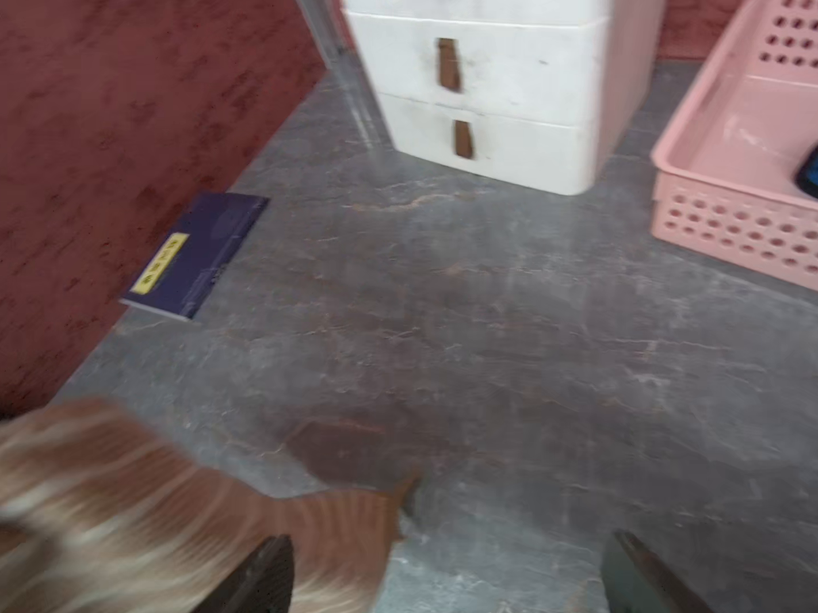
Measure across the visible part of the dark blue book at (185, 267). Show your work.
Actual span ≈ 18.4 cm
Edge pixels: (154, 311), (238, 194)
Span in the image = sqrt((238 - 154)^2 + (311 - 194)^2) = 144 px
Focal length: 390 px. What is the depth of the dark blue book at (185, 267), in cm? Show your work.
Depth = focal length * actual span / span in the image = 390 * 18.4 / 144 = 49.8 cm
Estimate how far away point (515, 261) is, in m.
0.395
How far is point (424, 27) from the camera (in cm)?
34.9
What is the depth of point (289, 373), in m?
0.398
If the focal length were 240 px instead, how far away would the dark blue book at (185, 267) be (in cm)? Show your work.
Depth = focal length * actual span / span in the image = 240 * 18.4 / 144 = 30.7 cm
